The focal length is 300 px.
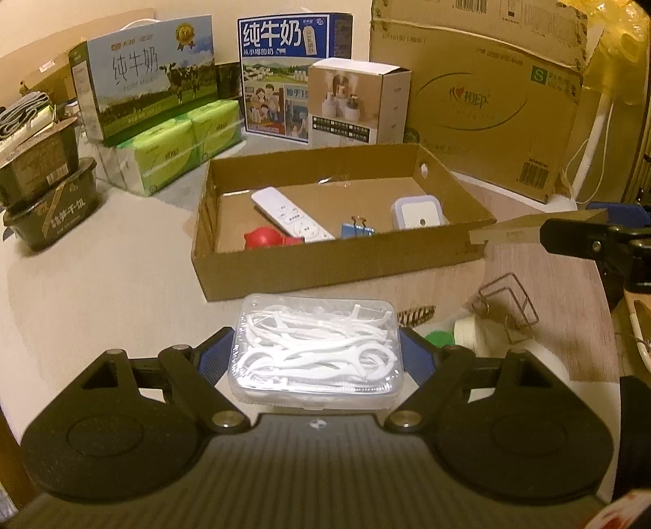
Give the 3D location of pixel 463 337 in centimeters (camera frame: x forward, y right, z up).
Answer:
(22.7, 12.2, -6.7)

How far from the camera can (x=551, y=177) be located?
0.425 m

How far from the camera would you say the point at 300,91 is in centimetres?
52.8

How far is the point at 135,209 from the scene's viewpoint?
42.6cm

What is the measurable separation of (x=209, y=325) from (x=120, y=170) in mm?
370

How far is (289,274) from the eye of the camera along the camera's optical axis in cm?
29.1

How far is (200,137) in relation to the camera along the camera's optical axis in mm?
499

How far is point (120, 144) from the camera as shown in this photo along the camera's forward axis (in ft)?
1.348

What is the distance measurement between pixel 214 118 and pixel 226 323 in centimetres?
41.4

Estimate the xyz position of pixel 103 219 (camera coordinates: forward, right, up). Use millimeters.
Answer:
(408, -355, 64)

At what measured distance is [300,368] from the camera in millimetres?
129

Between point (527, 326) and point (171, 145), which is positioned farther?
point (171, 145)

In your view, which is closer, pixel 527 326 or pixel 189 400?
pixel 189 400

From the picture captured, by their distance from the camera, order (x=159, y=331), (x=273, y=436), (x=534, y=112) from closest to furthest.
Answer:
(x=273, y=436) < (x=159, y=331) < (x=534, y=112)

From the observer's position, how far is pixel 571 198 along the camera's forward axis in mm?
489

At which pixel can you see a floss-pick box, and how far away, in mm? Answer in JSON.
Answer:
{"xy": [316, 353], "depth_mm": 133}

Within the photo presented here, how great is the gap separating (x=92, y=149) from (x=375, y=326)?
0.607 meters

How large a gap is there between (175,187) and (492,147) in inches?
22.28
